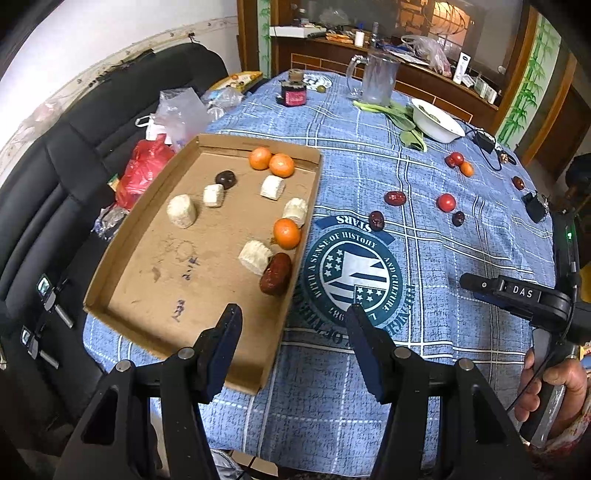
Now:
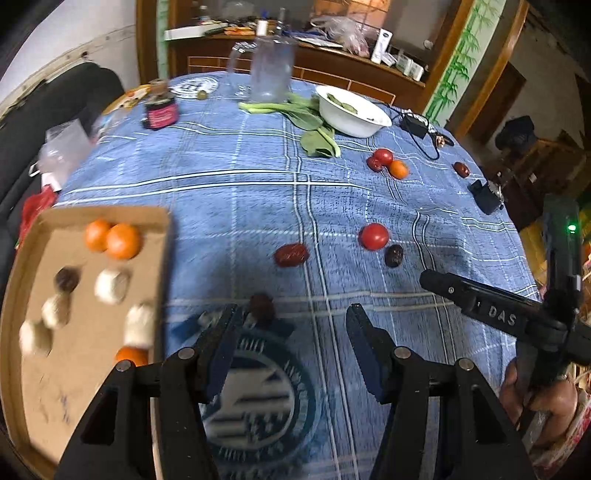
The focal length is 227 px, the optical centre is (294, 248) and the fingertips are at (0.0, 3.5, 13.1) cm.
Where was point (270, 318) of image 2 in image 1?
[380, 229]
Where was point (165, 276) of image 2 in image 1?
[316, 190]
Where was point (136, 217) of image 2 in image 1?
[294, 153]
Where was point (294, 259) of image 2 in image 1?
[397, 200]
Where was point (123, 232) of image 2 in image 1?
[286, 158]
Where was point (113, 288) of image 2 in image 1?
[277, 188]
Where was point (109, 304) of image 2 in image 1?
[269, 198]
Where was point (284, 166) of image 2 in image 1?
[391, 148]
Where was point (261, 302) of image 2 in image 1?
[377, 218]
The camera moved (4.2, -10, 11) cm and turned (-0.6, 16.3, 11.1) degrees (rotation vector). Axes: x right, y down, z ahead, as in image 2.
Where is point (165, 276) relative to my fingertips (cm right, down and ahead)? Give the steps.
Same point in image 1: (316, 190)
Lens distortion: noticeable, but triangulation still works here
Without the rotation = (316, 190) rotated by (0.6, -16.3, -11.1) degrees = (239, 189)
Parallax in y = 189 - 276 = -87 px
Pixels from centre = 189 - 248 = -59 px
Depth = (focal length · move down - pixels from centre · move ahead) / parallax = (227 · (-10) - (-59) · 11) / (-87) = (-2270 - (-649)) / (-87) = -1621 / (-87) = 18.6 cm
Right of the camera ≈ -12.0 cm
Down from the camera ≈ 2.5 cm
Offset = (right, down, depth) - fingertips = (-12.0, 2.5, 18.6) - (0.0, 3.5, 13.1) = (-12.0, -1.0, 5.5) cm
Between the fingers? no
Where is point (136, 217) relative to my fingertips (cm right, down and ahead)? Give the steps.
Same point in image 1: (294, 153)
Lens distortion: too large to triangulate
Depth ≈ 17.8 cm
Right of the camera ≈ -15.2 cm
Down from the camera ≈ -3.0 cm
Offset = (right, down, depth) - fingertips = (-15.2, -3.0, 17.8) - (0.0, 3.5, 13.1) = (-15.2, -6.5, 4.7) cm
Between the fingers? no
